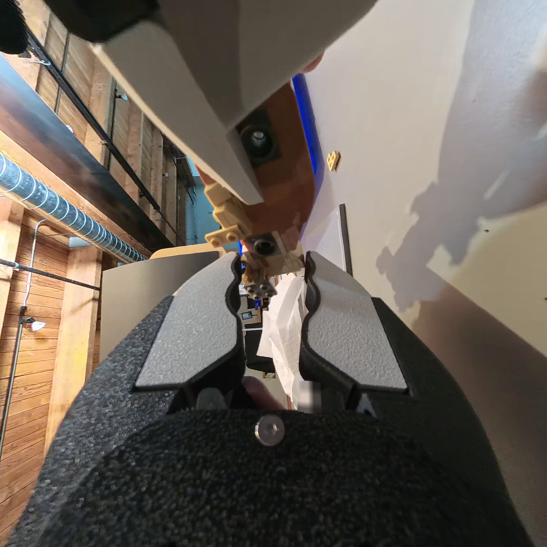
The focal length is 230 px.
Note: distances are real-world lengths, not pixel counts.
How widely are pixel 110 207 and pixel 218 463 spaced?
3913 millimetres

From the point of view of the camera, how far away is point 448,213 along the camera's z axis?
0.10 meters

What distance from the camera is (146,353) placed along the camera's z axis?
0.228 ft

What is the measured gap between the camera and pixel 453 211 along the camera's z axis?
99 millimetres

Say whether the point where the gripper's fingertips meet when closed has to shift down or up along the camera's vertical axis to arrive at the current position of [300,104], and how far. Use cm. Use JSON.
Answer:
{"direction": "up", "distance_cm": 22.3}

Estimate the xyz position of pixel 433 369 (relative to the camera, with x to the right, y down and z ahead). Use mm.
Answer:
(46, 28, 65)

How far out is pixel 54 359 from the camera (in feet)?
9.51

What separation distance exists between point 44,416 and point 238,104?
4169 millimetres

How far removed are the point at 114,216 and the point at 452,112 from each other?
407.2cm

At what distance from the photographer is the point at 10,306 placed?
2.44m

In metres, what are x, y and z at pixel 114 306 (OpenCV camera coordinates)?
(-0.481, 0.100, 0.695)

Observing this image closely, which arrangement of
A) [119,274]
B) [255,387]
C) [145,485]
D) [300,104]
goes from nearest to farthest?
[145,485], [255,387], [300,104], [119,274]

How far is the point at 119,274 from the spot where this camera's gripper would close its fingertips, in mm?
726

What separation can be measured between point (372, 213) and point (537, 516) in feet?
0.49

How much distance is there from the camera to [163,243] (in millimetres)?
4482

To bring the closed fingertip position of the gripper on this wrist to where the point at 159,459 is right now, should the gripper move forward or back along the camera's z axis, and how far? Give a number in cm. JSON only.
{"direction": "back", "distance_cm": 9.8}

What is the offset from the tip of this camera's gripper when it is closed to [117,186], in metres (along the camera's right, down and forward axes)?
(-1.893, -1.048, 2.648)

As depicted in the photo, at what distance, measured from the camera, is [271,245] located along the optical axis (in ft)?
0.37

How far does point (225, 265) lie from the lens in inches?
4.41

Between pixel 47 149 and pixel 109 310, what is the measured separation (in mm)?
2560

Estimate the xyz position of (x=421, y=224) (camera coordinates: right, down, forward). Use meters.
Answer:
(0.076, -0.025, 0.118)

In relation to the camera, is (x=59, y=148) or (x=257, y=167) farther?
(x=59, y=148)

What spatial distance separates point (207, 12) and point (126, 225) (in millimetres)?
4290

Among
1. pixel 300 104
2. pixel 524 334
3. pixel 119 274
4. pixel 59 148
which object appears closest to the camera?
pixel 524 334

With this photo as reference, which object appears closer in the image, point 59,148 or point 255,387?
point 255,387

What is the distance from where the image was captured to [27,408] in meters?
2.53

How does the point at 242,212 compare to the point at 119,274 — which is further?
the point at 119,274
